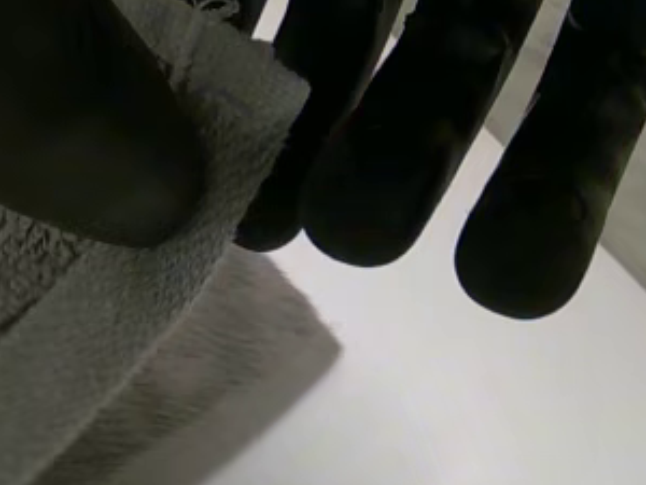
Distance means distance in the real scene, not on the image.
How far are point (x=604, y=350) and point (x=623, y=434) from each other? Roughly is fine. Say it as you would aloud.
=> Seventy millimetres.
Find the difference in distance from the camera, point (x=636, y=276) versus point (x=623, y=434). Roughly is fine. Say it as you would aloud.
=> One hundred seventy-six millimetres.
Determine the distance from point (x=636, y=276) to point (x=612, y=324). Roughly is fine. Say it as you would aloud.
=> One hundred one millimetres.
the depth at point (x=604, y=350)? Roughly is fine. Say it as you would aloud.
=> Five hundred thirty-three millimetres.
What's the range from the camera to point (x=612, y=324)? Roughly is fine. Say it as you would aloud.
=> Five hundred sixty-five millimetres.
